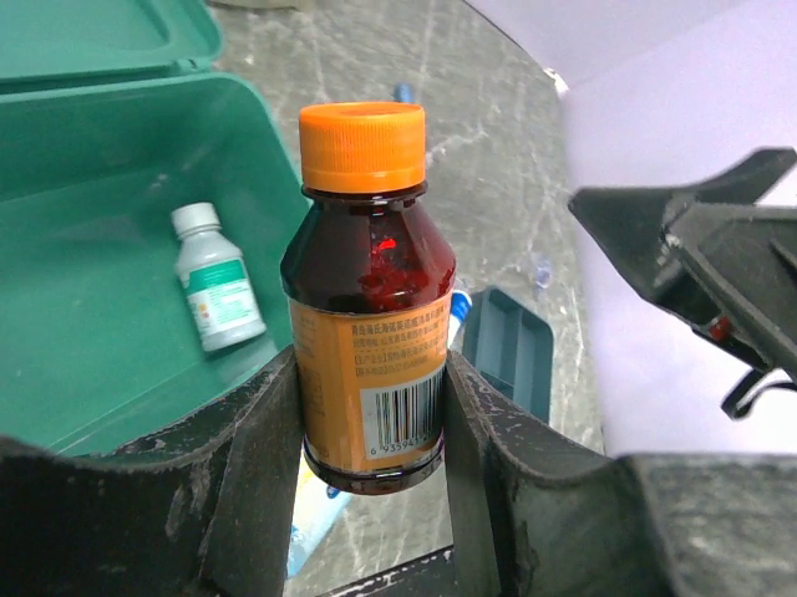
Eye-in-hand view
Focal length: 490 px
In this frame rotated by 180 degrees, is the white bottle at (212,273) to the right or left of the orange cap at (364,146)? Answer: Right
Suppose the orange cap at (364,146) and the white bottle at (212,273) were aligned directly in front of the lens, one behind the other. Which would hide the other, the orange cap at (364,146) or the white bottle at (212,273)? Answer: The orange cap
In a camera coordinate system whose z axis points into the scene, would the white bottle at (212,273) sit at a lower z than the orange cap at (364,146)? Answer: No
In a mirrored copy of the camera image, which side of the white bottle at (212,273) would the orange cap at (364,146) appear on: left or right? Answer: Left
